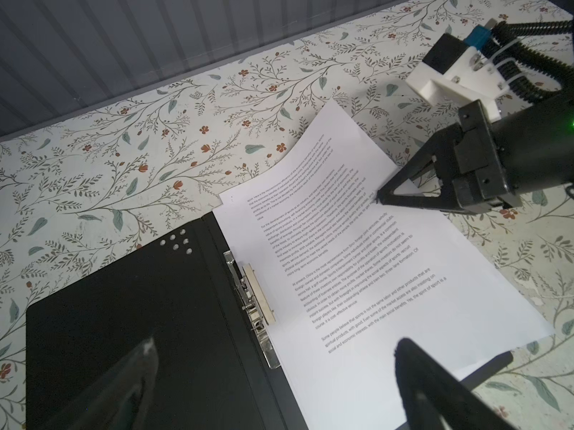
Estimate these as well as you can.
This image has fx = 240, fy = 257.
camera to pixel (483, 40) distance pls
Use cm.
19.9 cm
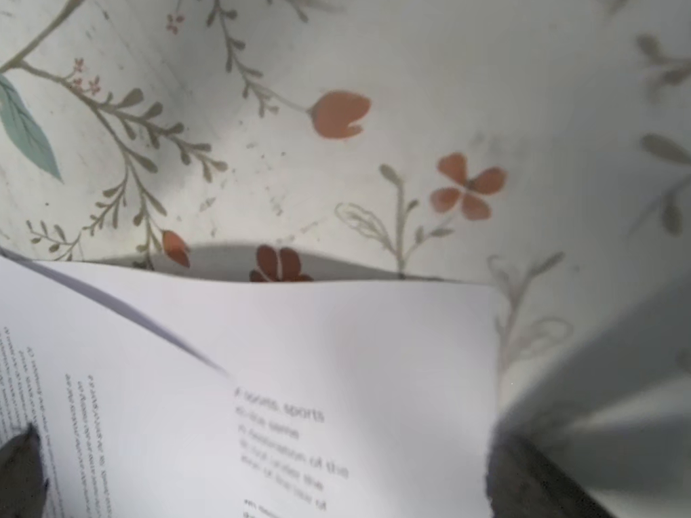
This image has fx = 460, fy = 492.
camera to pixel (62, 352) distance pls
Use cm.
15.4 cm
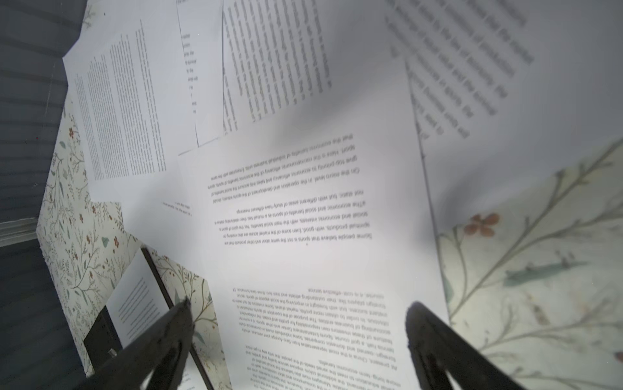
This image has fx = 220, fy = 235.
camera to pixel (101, 290) distance pls
Use cm.
41.3 cm
